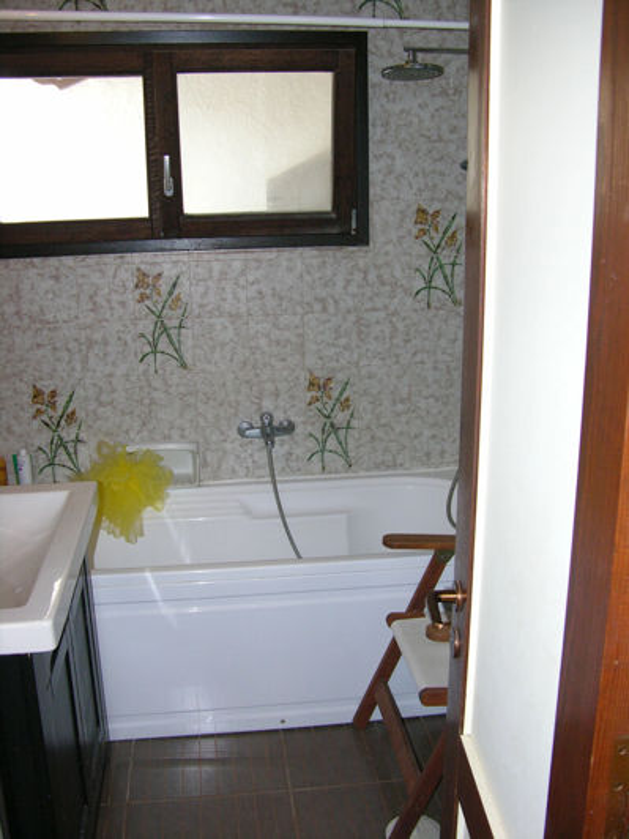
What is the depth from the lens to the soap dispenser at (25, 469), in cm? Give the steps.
Edge pixels: (23, 448), (25, 485)
Real size parallel to the image plane ≈ 12.7 cm
Size in pixels = √((25 − 23)² + (485 − 448)²) = 37 px
Focal length ≈ 850 px
Depth = focal length × real size ÷ size in pixels = 850 × 12.7 ÷ 37 = 291.8 cm
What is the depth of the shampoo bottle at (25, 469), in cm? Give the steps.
Edge pixels: (22, 448), (26, 485)
Real size parallel to the image plane ≈ 12.8 cm
Size in pixels = √((26 − 22)² + (485 − 448)²) = 37 px
Depth = focal length × real size ÷ size in pixels = 850 × 12.8 ÷ 37 = 294.1 cm
